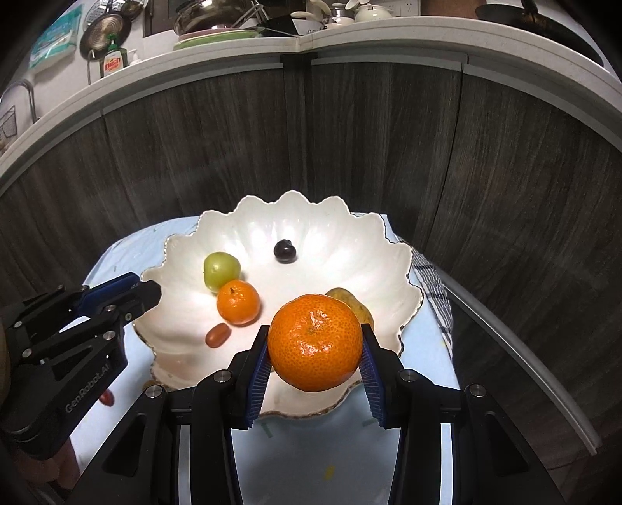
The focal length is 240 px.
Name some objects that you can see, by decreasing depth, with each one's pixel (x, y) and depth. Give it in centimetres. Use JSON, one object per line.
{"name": "white scalloped bowl", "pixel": [289, 248], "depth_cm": 29.9}
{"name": "dark purple fruit", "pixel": [284, 251], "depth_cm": 29.9}
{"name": "green round fruit", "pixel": [220, 268], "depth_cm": 25.1}
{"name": "red date tomato", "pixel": [217, 336], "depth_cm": 22.3}
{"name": "yellow brown fruit", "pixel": [363, 315], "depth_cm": 20.0}

